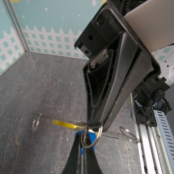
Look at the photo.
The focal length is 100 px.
Along the camera's viewing axis, the dark grey marbled bench located at [16, 90] is 46.0cm out.
From where the picture was taken, pixel [108, 121] is about 7.1cm away.
Measured from the camera, the farther of pixel [89, 102] and pixel [169, 76] is pixel [169, 76].
Looking at pixel [8, 124] and pixel [118, 75], the one further back is pixel [8, 124].
The z-distance from the camera to pixel [141, 129] is 37.8cm.
The estimated depth of pixel [152, 29] from the camera is 8.8cm.
